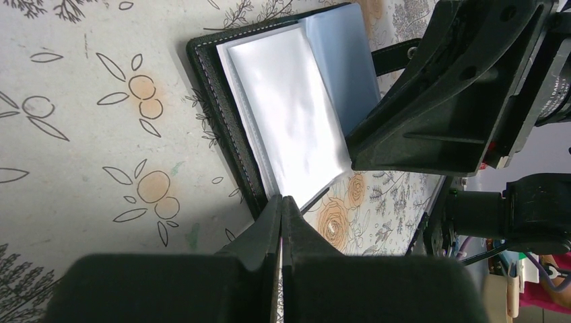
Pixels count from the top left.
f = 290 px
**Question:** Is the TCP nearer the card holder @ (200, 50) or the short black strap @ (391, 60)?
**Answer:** card holder

